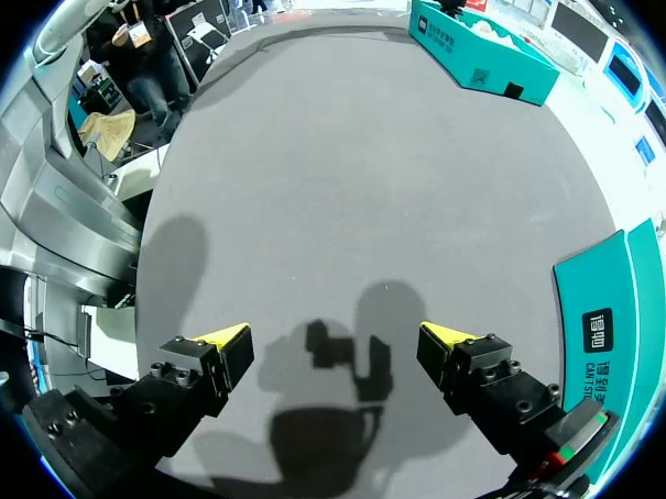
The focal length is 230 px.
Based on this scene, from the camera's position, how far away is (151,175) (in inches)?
24.58

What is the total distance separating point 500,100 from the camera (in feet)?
1.127

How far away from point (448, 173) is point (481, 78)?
0.993 ft

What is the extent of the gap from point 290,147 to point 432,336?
308 mm

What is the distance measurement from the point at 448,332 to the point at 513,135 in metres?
0.443

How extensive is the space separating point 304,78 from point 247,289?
417mm

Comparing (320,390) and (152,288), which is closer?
(320,390)

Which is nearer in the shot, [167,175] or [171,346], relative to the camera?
[171,346]

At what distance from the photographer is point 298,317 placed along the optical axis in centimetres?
23.7

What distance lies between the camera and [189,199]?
0.977 ft

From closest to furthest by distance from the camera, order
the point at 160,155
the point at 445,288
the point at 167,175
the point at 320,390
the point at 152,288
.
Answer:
the point at 320,390 → the point at 445,288 → the point at 152,288 → the point at 167,175 → the point at 160,155

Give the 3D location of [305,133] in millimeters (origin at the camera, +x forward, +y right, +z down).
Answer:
(321, -42, -175)

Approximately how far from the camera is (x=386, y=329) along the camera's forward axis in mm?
227

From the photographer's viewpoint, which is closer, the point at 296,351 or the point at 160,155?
the point at 296,351

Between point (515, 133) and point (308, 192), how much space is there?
41.8 centimetres

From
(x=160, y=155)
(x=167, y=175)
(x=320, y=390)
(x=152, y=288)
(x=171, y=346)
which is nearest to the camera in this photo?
(x=171, y=346)

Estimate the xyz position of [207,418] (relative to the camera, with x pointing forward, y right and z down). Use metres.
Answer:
(0.197, -0.152, 0.206)

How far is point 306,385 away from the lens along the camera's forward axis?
212mm

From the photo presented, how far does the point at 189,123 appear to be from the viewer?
0.366 metres

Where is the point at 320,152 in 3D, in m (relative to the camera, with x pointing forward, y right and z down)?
(0.306, -0.017, -0.136)

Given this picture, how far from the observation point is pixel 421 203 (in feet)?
0.885

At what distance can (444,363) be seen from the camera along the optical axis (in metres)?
0.079

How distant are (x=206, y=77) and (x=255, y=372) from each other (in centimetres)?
69.5
